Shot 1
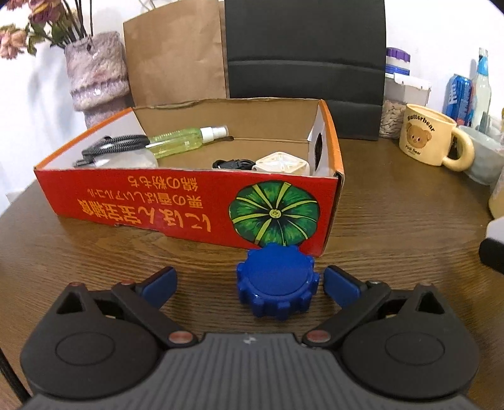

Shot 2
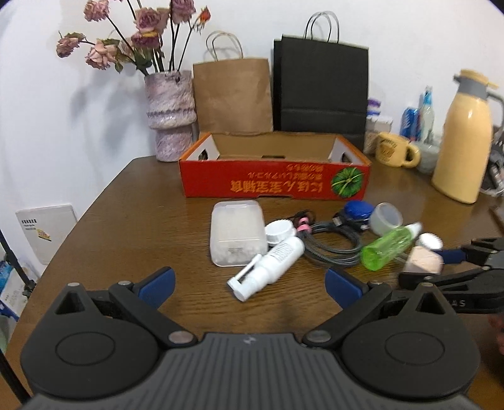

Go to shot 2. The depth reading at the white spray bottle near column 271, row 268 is 23.2 cm.
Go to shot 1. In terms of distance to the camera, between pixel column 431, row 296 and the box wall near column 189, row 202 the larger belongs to the box wall near column 189, row 202.
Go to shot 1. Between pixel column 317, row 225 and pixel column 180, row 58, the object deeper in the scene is pixel column 180, row 58.
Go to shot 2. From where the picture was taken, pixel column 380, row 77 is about 61.1 cm away.
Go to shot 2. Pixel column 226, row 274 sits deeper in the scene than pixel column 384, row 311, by 17.7 cm.
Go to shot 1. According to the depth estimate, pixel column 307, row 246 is 16.3 cm from the camera.
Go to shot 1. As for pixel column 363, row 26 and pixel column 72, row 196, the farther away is pixel column 363, row 26.
